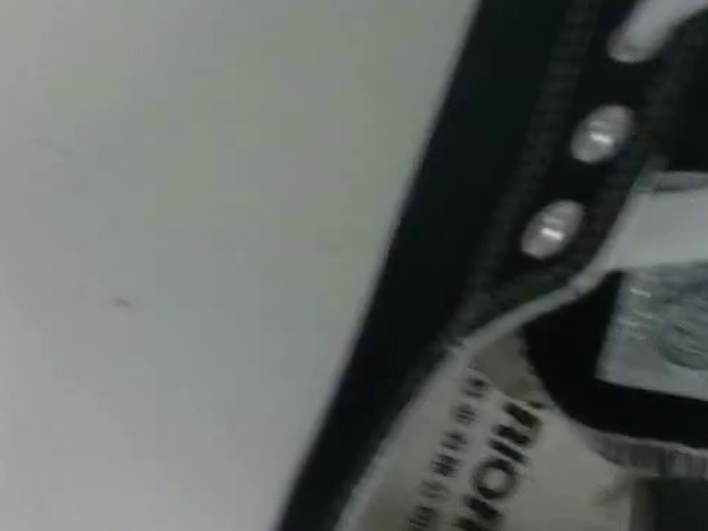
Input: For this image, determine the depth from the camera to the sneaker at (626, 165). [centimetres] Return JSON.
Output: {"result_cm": 19}
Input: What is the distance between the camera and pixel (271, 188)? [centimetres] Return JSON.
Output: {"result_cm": 27}
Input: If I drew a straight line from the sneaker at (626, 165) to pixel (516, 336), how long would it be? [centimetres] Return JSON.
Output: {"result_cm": 4}
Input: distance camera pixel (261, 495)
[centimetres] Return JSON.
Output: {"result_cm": 28}
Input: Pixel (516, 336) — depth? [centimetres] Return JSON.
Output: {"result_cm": 22}
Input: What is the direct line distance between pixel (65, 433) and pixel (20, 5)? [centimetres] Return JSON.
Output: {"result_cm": 9}
